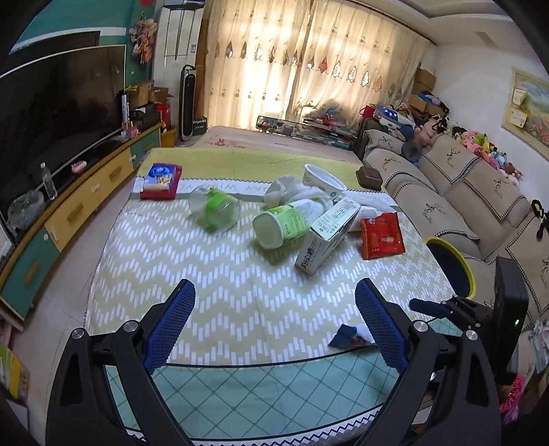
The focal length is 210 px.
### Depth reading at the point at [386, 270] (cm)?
31.3 cm

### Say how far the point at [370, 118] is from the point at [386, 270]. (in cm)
250.1 cm

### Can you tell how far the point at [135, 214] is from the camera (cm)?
29.9 cm

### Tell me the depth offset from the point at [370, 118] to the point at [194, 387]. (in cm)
-199.3 cm

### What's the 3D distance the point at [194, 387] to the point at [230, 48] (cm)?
302.7 cm

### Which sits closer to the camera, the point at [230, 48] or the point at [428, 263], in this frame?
the point at [428, 263]

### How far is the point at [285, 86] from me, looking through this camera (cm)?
235.9 cm

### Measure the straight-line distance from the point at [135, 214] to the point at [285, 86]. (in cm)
278.9 cm

